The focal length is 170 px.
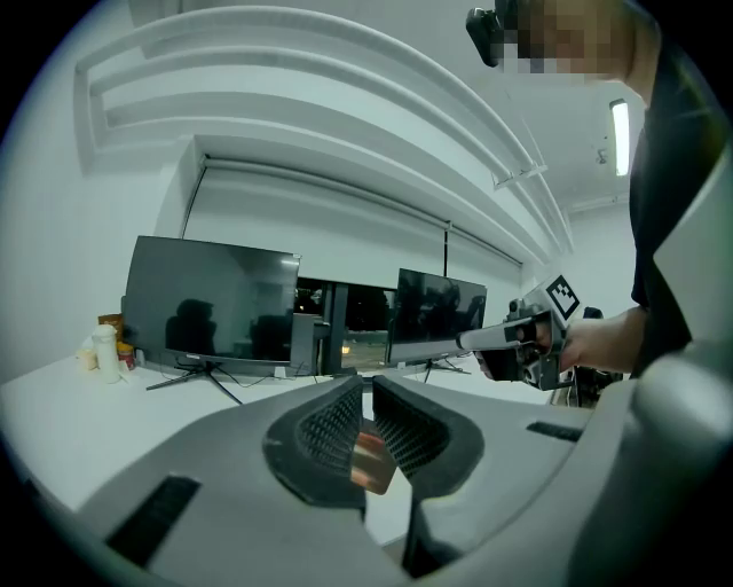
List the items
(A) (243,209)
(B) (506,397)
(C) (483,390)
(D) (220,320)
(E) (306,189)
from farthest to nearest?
(E) (306,189) > (A) (243,209) > (C) (483,390) > (B) (506,397) > (D) (220,320)

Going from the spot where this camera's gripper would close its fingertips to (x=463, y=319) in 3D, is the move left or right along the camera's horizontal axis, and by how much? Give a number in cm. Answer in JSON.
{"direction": "right", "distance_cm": 47.2}

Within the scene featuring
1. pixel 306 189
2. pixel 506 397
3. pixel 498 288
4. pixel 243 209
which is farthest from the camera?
pixel 498 288

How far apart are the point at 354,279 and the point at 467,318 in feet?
2.182

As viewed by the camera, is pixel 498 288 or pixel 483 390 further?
pixel 498 288

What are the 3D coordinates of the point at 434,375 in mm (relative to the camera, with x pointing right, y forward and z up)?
(324, 762, -408)

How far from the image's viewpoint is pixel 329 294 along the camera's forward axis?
39.75 inches

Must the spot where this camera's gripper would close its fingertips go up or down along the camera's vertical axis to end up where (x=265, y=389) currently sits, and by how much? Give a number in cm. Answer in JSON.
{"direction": "down", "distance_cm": 28.2}

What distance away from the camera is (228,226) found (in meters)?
0.724

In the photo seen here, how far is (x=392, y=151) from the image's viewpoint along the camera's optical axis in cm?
88.5

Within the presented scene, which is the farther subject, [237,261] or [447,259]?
[447,259]

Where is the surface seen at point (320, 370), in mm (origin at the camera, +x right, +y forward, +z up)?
(-310, 1046, -516)

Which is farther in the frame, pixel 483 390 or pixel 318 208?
pixel 318 208

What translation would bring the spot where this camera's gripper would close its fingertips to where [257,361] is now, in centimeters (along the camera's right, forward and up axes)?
(-35.2, 35.3, -16.5)

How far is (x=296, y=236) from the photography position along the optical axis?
878mm

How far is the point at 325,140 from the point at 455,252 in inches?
50.82

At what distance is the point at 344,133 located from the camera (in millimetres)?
764

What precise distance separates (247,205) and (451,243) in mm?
1515

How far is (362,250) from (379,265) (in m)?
0.147

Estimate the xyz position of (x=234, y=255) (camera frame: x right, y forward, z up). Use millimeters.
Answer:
(-420, 460, 115)

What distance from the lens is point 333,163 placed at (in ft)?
2.649

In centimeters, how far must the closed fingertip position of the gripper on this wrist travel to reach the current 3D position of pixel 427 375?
77.1

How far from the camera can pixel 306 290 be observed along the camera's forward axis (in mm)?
969

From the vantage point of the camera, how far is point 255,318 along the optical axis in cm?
47.4

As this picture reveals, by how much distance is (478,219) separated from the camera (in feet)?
4.106

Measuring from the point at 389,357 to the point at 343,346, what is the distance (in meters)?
0.481

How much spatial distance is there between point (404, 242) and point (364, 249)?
32.1 cm
